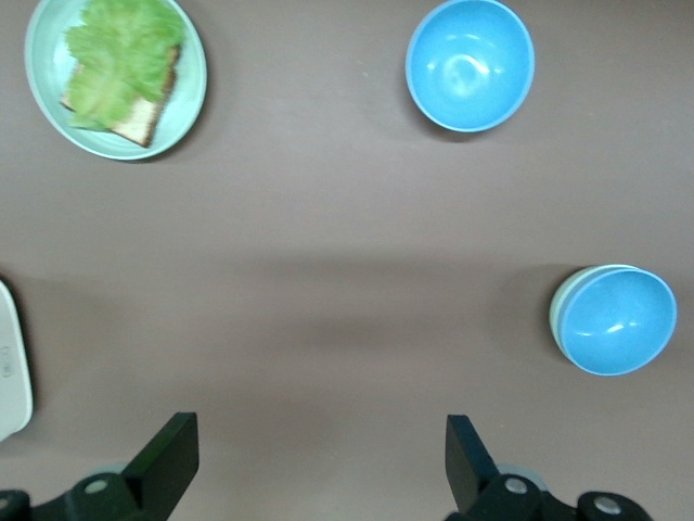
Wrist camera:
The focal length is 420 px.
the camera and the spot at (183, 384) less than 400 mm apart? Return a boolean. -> False
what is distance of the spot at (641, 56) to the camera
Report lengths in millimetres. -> 482 mm
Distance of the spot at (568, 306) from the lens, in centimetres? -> 49.7 cm
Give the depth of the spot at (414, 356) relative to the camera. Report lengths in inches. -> 22.2 in
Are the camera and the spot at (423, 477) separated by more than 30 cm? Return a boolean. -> True
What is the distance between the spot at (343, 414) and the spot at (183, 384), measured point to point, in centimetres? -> 22.2 cm
